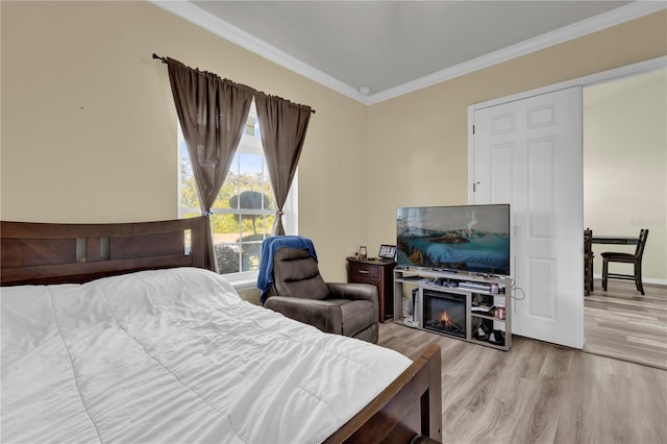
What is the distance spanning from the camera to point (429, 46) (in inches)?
118

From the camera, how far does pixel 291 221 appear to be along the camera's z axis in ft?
11.1

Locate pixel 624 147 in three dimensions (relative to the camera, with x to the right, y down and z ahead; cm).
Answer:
(513, -131, 527)

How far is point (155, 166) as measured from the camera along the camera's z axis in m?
2.31

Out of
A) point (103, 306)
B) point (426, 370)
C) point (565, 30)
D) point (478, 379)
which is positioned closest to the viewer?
point (426, 370)

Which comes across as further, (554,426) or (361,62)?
(361,62)

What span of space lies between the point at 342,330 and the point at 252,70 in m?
2.55

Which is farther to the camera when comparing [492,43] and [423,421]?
[492,43]

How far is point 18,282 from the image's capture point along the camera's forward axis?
1.69 m

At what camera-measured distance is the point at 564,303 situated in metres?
2.77

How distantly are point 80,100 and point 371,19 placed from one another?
2.30 meters

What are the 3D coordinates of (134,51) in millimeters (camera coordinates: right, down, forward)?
(-1453, -1247, 2191)

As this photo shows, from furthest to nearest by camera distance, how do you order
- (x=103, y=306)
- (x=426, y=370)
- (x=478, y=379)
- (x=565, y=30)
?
(x=565, y=30)
(x=478, y=379)
(x=103, y=306)
(x=426, y=370)

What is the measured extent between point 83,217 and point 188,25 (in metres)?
1.73

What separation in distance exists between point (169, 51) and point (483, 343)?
3.70 m

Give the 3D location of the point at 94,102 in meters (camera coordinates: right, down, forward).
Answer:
(-1.62, -0.81, 2.02)

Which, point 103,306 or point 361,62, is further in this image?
point 361,62

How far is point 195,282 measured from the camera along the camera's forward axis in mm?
1974

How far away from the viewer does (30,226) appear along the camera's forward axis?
5.71 feet

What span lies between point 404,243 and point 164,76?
2.77 metres

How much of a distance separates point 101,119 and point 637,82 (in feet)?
24.3

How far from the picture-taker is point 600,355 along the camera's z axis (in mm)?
2570

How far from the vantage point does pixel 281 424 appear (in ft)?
2.48
